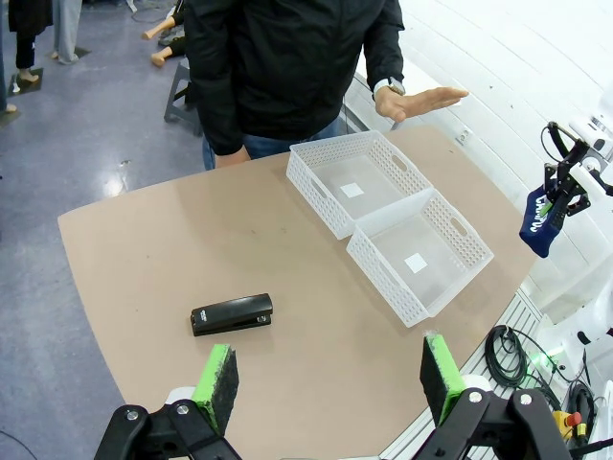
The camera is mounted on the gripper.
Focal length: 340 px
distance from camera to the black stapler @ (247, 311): 0.47 m
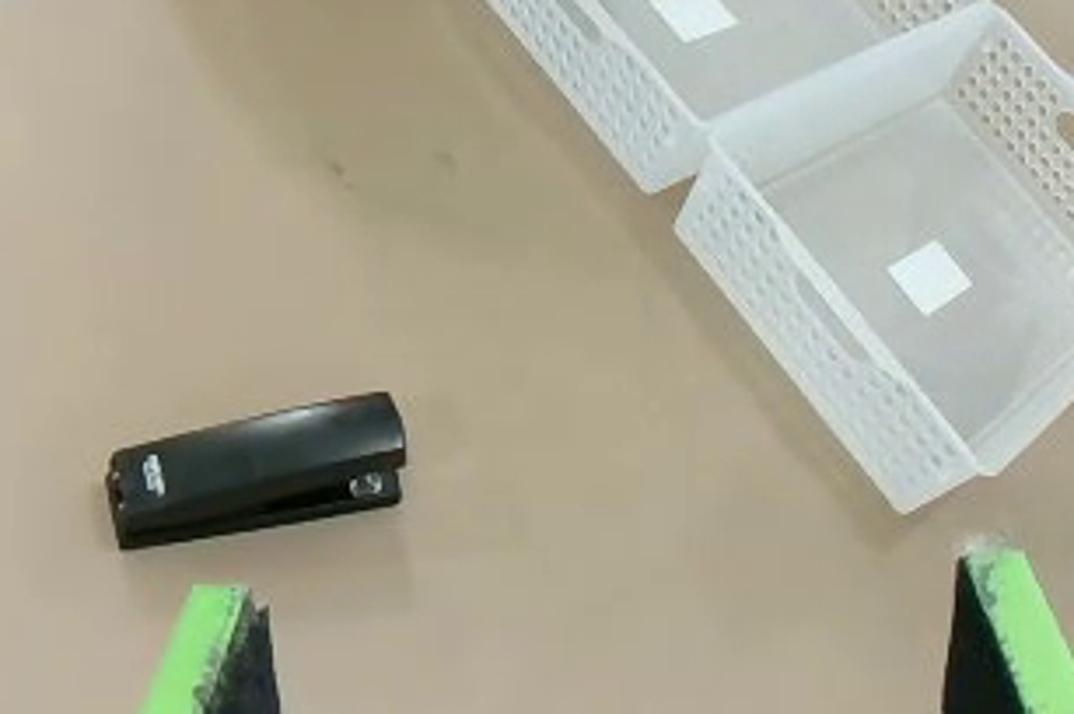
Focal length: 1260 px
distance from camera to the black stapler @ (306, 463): 0.47 m
